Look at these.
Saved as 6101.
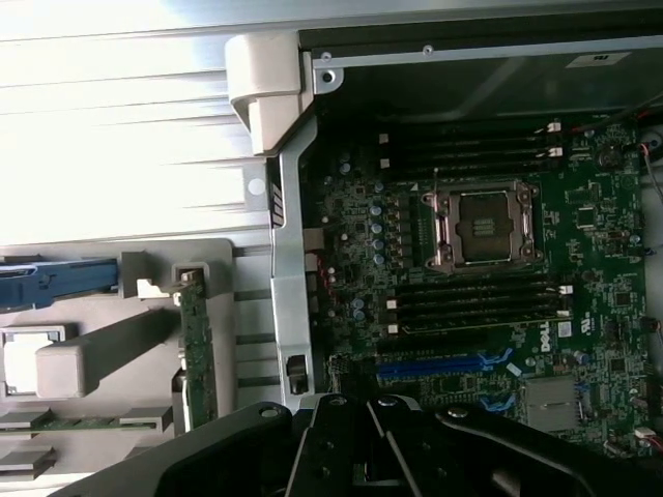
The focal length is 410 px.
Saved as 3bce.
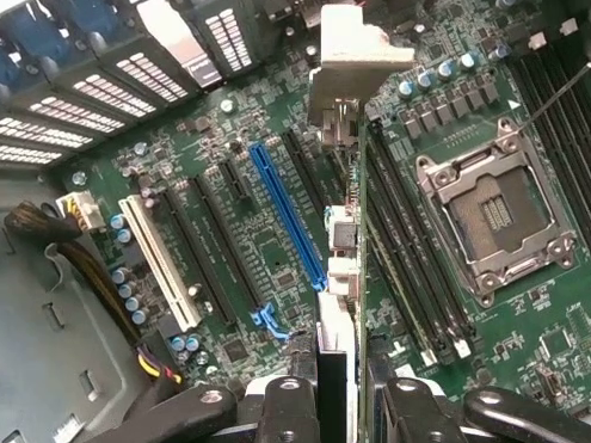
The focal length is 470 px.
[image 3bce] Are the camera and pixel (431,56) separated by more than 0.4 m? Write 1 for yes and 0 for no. 0
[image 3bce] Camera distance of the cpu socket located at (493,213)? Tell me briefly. Approximately 0.284 m.
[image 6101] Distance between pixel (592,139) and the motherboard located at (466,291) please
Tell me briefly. About 0.171 m, straight-line.
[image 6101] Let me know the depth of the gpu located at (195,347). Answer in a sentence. It's 0.303 m away.
